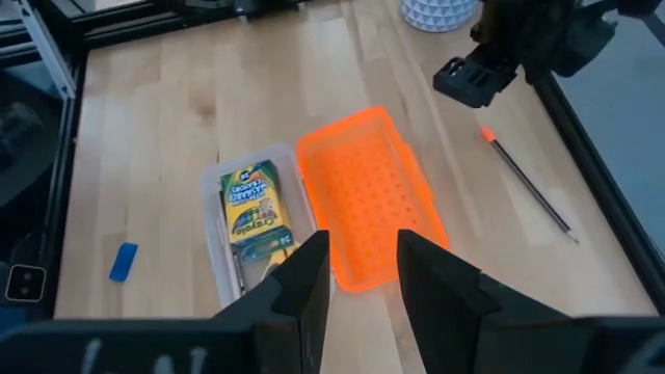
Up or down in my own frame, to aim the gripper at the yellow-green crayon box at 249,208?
down

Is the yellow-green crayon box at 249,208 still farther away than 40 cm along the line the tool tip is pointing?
no

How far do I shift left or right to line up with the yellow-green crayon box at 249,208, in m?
left 0.112 m

